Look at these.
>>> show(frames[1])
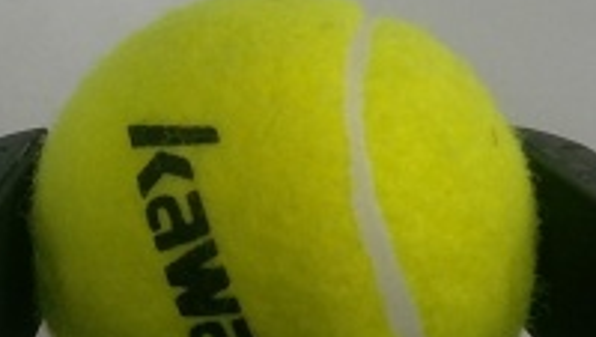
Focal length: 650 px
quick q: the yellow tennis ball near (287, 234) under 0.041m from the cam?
No.
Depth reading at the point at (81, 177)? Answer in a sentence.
Seen from the camera, the point at (81, 177) lies at a depth of 0.074m.
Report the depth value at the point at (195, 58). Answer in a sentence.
Looking through the camera, the point at (195, 58) is about 0.073m away.
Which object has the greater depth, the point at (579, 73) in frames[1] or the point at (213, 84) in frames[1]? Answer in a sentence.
Given the point at (579, 73) in frames[1] and the point at (213, 84) in frames[1], the farther one from the lens is the point at (579, 73) in frames[1].
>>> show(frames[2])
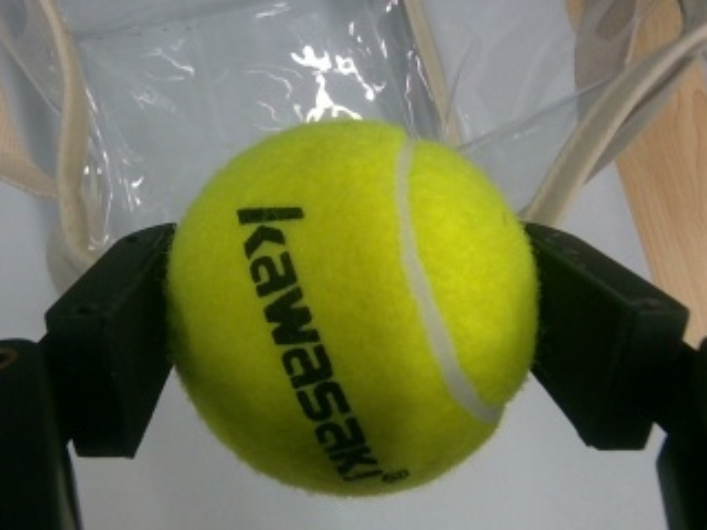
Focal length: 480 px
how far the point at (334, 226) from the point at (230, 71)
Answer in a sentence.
In the real scene, the point at (334, 226) and the point at (230, 71) are separated by 0.295m, point to point.
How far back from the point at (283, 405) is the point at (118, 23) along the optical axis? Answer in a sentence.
With the point at (283, 405) set to zero depth, the point at (118, 23) sits at 0.248m.
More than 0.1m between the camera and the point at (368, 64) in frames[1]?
No.
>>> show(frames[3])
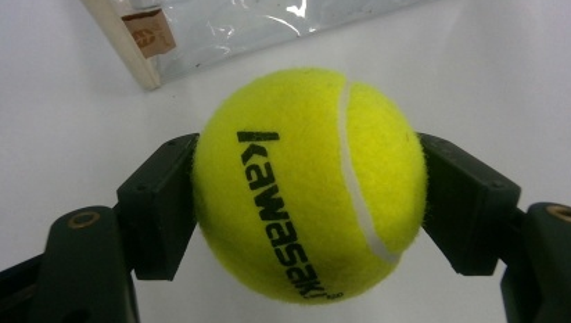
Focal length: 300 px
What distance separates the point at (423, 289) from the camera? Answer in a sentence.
The image puts the point at (423, 289) at a depth of 0.177m.
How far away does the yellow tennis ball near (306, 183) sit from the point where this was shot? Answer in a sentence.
Seen from the camera, the yellow tennis ball near (306, 183) lies at a depth of 0.068m.
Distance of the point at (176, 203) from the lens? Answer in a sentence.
The depth of the point at (176, 203) is 0.080m.
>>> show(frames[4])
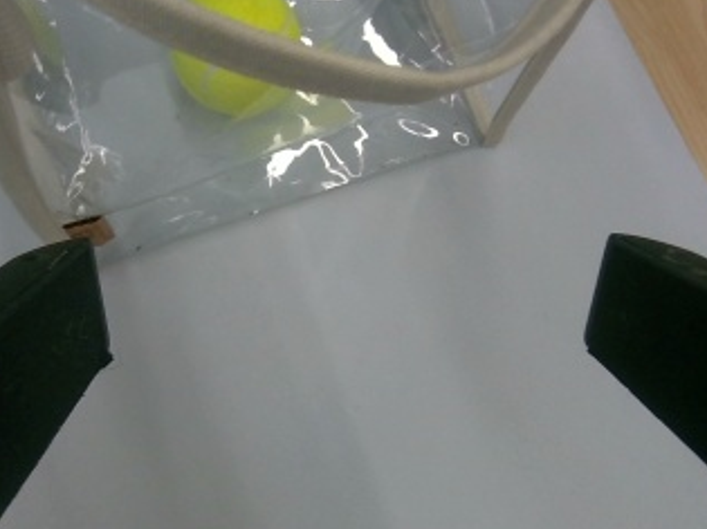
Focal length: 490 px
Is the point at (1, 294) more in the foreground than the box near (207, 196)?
Yes.
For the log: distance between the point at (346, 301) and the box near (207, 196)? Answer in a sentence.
Going straight from the point at (346, 301) to the box near (207, 196) covers 0.097m.
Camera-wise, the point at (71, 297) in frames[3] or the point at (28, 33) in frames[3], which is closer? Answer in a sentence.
Of the point at (71, 297) in frames[3] and the point at (28, 33) in frames[3], nearest the camera position is the point at (71, 297) in frames[3].
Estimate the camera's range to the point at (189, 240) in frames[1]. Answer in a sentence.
Looking through the camera, the point at (189, 240) in frames[1] is about 0.068m away.
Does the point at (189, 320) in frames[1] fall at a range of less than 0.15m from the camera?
Yes.
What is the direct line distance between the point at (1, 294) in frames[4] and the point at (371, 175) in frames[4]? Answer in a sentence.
The straight-line distance between the point at (1, 294) in frames[4] and the point at (371, 175) in frames[4] is 0.232m.
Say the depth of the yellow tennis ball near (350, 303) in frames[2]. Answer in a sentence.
From where the picture was taken, the yellow tennis ball near (350, 303) in frames[2] is about 0.069m away.
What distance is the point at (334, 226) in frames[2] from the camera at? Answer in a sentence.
The camera is separated from the point at (334, 226) in frames[2] by 0.070m.
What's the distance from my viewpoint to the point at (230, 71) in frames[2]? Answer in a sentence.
Seen from the camera, the point at (230, 71) in frames[2] lies at a depth of 0.323m.
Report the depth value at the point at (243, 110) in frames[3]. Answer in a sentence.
The z-distance from the camera to the point at (243, 110) in frames[3] is 0.076m.
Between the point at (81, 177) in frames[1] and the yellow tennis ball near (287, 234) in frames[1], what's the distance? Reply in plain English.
Straight-line distance, the point at (81, 177) in frames[1] to the yellow tennis ball near (287, 234) in frames[1]: 0.026m.
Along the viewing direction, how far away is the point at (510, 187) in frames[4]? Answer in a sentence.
The depth at the point at (510, 187) in frames[4] is 0.293m.
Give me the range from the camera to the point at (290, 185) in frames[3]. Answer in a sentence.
Measured from the camera, the point at (290, 185) in frames[3] is 0.069m away.
